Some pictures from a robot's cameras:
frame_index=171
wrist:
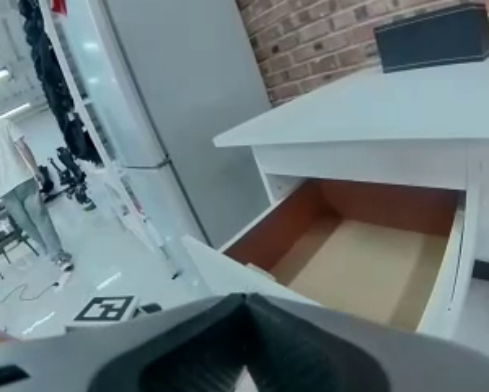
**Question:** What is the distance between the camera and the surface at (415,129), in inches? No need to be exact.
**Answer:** 6

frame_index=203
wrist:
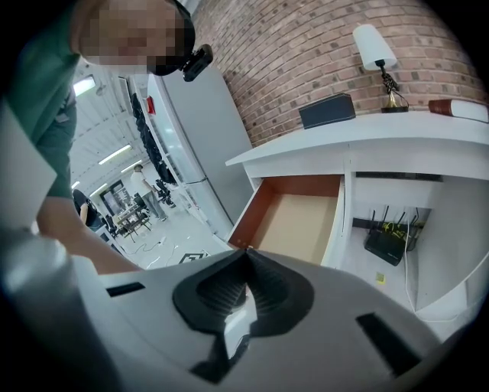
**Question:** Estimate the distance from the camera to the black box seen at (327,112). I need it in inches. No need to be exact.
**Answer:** 13

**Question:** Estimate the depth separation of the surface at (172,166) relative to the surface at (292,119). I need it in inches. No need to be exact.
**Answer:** 14

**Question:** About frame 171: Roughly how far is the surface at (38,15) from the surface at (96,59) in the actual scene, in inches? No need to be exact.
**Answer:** 33

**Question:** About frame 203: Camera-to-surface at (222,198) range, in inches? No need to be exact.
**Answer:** 31

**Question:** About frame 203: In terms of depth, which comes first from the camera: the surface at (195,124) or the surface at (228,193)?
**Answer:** surface at (195,124)

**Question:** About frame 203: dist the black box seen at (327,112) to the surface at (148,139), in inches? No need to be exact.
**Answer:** 53

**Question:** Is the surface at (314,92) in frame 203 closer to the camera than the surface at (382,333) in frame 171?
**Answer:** No

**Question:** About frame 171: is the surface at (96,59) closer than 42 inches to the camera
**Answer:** Yes

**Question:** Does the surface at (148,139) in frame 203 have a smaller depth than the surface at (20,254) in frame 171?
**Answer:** Yes

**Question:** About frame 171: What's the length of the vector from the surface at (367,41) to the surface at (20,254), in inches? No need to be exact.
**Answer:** 190

